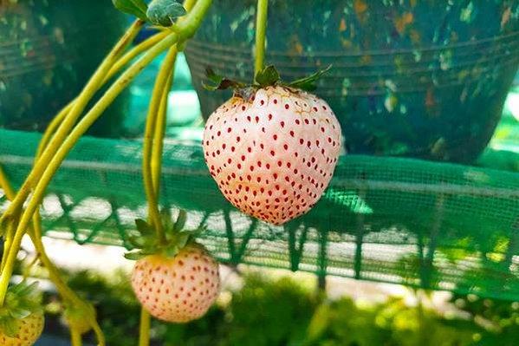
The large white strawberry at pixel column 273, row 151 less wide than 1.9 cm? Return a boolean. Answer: False
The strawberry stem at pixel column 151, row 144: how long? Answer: Best guess, 6.2 cm.
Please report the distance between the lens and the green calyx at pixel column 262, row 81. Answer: 29.1 cm.
